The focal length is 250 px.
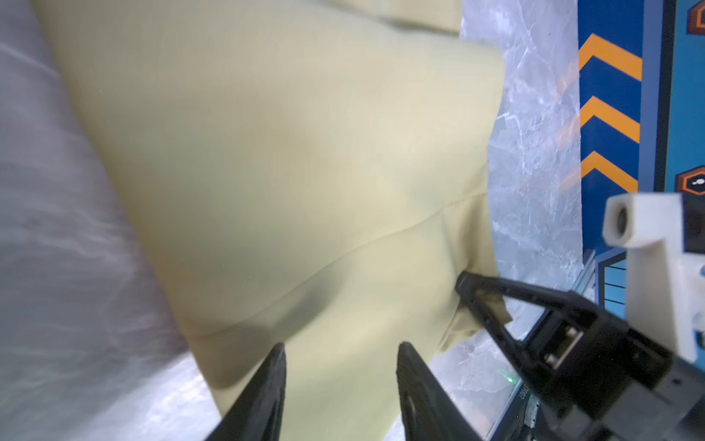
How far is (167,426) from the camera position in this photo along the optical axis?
10.1 cm

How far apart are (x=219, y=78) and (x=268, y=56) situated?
1.9 cm

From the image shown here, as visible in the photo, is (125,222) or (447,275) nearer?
(125,222)

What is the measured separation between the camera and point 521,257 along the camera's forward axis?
283mm

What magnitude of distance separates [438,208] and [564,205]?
0.317m

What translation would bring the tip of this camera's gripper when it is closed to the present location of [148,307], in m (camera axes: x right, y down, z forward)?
(-0.074, -0.018, 0.000)

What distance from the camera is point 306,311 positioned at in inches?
4.79

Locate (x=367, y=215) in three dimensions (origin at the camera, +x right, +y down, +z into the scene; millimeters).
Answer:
(12, 0, 122)

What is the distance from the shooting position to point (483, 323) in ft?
0.590

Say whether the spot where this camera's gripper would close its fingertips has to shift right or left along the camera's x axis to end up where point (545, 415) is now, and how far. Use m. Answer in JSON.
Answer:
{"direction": "right", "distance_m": 0.119}

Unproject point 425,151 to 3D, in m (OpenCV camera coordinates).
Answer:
(0.046, -0.034, 0.138)

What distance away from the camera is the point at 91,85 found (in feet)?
0.254

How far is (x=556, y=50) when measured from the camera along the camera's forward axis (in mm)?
294

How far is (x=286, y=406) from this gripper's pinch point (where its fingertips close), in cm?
5.7

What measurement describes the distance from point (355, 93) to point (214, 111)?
0.186ft

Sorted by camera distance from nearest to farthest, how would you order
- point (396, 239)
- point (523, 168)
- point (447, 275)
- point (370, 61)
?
point (370, 61) → point (396, 239) → point (447, 275) → point (523, 168)

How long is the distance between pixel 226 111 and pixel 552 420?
0.219m

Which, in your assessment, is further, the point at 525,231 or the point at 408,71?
the point at 525,231

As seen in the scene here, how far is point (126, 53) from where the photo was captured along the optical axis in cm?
7.9

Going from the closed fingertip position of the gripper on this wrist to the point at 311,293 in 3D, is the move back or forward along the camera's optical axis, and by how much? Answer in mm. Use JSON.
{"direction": "forward", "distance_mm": 27}

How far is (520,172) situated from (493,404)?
23.9cm

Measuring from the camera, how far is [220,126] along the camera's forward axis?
0.090 m

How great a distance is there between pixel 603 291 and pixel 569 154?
1.055ft

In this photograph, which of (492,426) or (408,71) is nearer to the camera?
(408,71)

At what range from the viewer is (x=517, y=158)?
0.257 meters

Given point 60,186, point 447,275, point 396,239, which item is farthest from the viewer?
point 447,275

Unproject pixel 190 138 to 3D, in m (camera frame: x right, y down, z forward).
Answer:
(-0.055, -0.026, 0.088)
